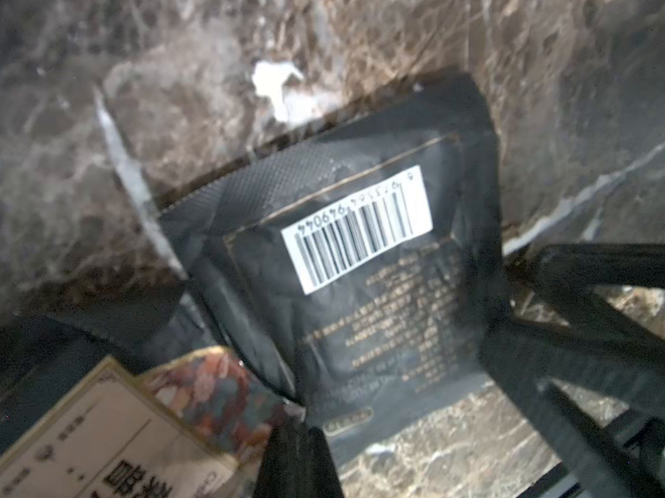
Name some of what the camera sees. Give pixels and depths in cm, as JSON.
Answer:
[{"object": "black barcoded tea bag", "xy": [354, 272], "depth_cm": 8.2}]

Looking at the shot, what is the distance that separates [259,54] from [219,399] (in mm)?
67

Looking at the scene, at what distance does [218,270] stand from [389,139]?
0.04 metres

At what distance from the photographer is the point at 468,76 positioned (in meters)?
0.09

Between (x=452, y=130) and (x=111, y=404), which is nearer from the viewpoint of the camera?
(x=111, y=404)

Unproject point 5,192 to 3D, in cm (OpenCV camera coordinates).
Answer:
(-5.6, -0.9, 5.7)

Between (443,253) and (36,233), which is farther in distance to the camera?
(443,253)

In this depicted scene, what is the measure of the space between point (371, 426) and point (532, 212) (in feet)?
0.26

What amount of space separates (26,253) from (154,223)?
0.073 ft

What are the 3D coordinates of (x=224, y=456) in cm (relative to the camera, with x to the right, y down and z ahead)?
(-2.3, 4.2, 7.7)

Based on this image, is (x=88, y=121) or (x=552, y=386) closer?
(x=88, y=121)

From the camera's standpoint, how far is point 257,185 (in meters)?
0.07

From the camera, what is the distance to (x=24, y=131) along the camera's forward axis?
0.185ft

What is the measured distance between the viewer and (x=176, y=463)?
0.07 m

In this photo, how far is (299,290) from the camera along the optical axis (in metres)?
0.08

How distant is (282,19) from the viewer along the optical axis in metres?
0.07

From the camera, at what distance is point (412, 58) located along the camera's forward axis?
8.4 cm

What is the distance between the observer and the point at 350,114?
0.08 meters
